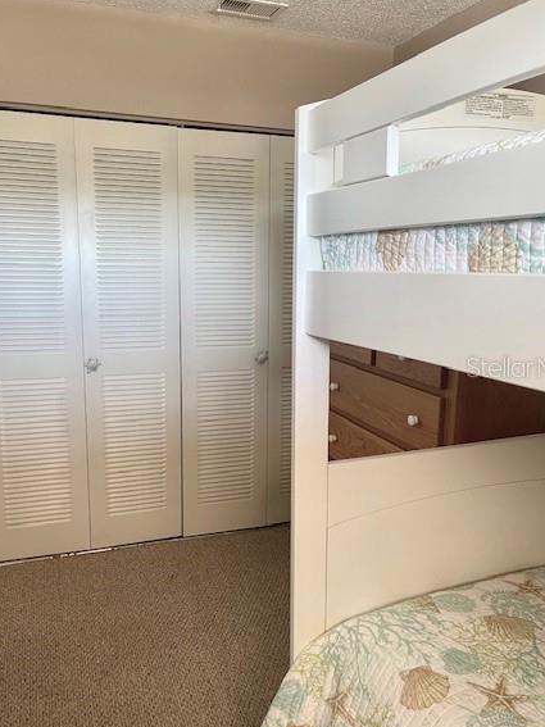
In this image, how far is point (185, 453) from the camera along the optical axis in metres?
2.89

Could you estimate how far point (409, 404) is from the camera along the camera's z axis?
1.98 m

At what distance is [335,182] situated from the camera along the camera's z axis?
4.55 feet

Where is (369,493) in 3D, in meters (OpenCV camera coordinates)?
(0.22, 0.30, 1.48)

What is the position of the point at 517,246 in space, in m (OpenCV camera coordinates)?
(0.32, -0.15, 0.84)

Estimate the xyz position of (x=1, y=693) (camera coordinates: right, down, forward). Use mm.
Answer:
(-789, 962, 1887)

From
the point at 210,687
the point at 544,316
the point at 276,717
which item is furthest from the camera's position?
the point at 210,687

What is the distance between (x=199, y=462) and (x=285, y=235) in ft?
3.59

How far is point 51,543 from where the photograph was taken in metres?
2.74

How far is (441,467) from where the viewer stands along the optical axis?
5.10 feet

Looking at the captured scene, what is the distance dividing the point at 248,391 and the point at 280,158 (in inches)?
41.0

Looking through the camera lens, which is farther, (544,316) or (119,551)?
(119,551)

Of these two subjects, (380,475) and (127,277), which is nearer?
(380,475)

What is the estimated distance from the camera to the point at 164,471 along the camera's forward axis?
2878 millimetres

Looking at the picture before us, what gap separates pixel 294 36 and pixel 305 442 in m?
1.99

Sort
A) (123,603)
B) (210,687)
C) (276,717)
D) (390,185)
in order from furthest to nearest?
1. (123,603)
2. (210,687)
3. (276,717)
4. (390,185)

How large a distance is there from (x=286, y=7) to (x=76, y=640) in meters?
2.36

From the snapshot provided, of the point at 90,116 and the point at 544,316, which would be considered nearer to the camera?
the point at 544,316

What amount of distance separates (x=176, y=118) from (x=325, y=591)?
1.96 meters

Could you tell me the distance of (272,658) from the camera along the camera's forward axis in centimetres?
206

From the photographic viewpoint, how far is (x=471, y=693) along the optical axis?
1.17 meters

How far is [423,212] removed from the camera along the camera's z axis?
38.9 inches

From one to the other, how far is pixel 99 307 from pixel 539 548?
186 centimetres
